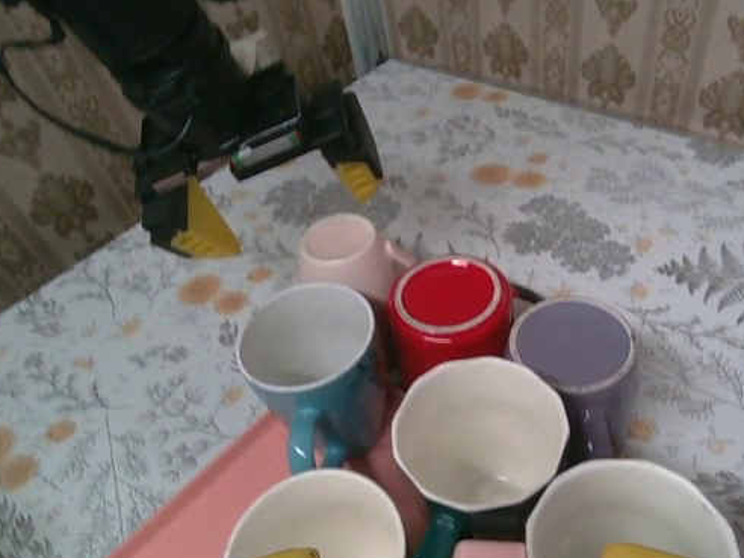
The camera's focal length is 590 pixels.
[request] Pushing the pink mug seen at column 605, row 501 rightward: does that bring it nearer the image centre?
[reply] No
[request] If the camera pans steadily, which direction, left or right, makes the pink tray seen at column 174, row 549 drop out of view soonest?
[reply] Right
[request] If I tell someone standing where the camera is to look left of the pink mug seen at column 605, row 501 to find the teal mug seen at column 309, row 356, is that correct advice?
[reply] Yes
